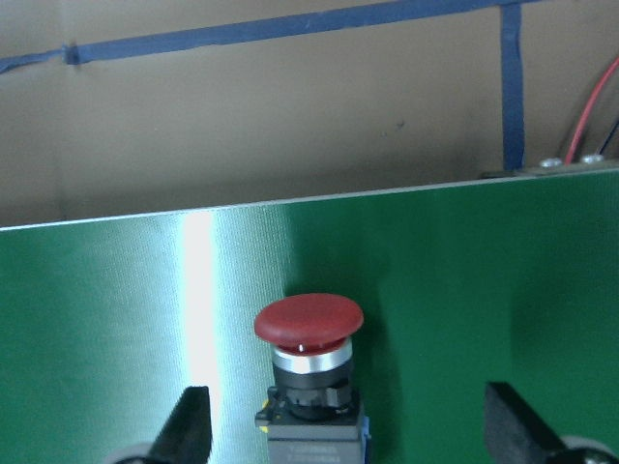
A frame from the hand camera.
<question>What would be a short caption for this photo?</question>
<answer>Push button on a green surface</answer>
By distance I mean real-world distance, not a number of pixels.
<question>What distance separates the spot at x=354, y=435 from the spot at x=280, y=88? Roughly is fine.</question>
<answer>17cm</answer>
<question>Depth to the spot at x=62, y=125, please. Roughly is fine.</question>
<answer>Maybe 26cm.</answer>
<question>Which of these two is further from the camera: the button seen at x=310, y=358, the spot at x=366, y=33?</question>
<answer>The spot at x=366, y=33 lies farther out.</answer>
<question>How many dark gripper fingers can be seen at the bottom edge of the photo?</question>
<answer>Two</answer>
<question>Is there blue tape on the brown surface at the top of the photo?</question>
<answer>Yes, strips of blue tape run across the brown surface.</answer>
